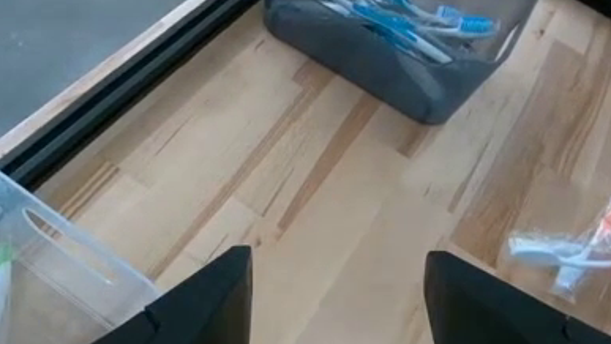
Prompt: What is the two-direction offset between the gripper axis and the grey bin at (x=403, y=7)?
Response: 0.076 meters to the right, then 0.055 meters up

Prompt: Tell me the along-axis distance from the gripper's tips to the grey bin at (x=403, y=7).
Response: 0.350 meters

